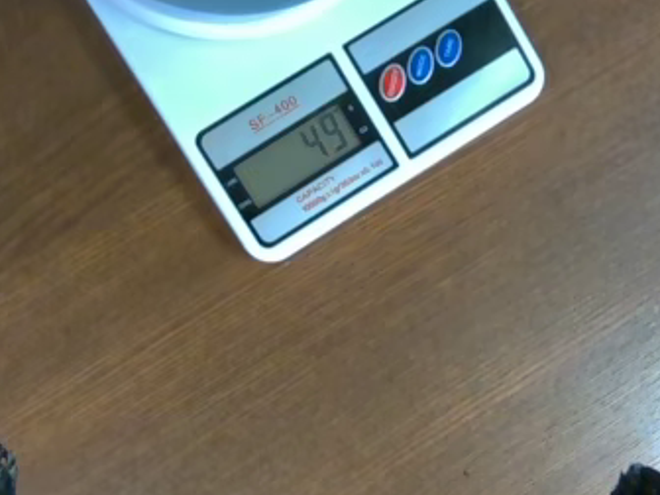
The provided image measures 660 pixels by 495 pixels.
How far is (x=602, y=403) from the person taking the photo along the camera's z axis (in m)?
0.287

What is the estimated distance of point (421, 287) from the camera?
28.7 centimetres

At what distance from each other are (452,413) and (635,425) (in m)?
0.085

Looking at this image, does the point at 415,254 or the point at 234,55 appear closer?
the point at 234,55

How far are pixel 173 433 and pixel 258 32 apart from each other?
17.4 centimetres

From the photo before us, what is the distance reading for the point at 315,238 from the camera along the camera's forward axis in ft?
0.938

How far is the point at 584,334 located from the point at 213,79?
0.199 metres

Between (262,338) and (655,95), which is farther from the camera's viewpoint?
(655,95)

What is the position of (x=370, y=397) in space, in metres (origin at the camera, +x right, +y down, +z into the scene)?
(0.018, 0.067, 0.281)

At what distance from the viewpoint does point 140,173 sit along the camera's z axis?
28.4 centimetres

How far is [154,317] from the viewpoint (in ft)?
0.913

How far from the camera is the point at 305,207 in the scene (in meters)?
0.271

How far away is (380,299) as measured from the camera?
0.285 meters

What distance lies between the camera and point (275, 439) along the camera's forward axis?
0.277 meters

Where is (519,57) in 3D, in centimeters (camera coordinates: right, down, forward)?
(8.3, -8.3, 28.1)

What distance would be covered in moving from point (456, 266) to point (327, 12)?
0.404ft

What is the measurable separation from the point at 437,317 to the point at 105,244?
0.494 ft

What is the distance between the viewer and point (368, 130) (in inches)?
10.77

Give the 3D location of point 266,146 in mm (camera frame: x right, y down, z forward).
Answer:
(-27, -42, 268)

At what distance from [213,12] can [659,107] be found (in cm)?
20.9
